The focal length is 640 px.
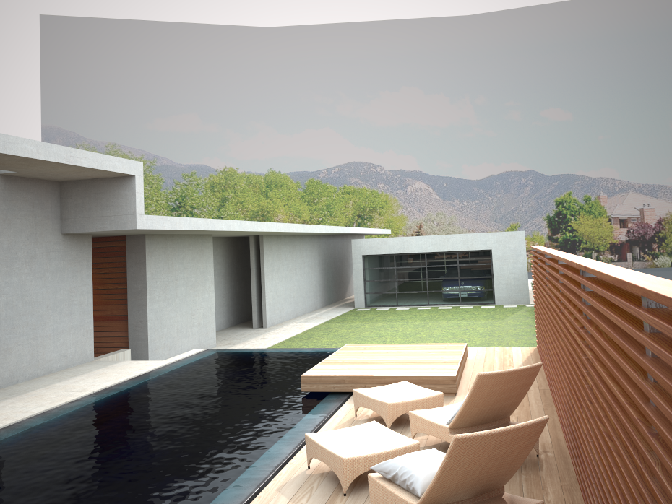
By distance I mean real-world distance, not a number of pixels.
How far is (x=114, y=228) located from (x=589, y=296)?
900 centimetres

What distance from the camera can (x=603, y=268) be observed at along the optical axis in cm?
333

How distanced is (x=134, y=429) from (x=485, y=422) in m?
3.88

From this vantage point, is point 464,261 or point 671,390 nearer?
point 671,390

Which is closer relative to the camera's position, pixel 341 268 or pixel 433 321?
pixel 433 321

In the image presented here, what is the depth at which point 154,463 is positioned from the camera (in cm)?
610

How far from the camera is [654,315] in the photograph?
2.08 m

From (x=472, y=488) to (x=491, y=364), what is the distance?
591cm

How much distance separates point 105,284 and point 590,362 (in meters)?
12.4

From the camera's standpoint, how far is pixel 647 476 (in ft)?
7.71

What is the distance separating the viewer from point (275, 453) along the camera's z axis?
6.18m

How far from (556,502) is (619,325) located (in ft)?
8.64

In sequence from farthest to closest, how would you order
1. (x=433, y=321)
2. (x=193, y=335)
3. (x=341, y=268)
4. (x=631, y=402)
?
(x=341, y=268) → (x=433, y=321) → (x=193, y=335) → (x=631, y=402)

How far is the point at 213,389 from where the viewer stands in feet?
29.9

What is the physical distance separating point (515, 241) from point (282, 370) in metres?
16.3

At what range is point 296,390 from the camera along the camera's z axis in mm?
8807

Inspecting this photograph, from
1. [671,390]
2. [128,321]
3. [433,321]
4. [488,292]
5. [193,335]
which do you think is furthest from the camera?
[488,292]

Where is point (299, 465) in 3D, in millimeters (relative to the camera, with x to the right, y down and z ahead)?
(-322, 1876, 5826)

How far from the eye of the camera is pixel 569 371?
5.34 meters

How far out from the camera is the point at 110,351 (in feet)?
47.3

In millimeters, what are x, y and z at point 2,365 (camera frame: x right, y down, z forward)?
(-5069, 1719, 9913)

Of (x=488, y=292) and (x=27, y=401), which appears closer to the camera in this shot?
(x=27, y=401)

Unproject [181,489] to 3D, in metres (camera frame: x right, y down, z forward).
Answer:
(-1.26, 1.94, 5.43)
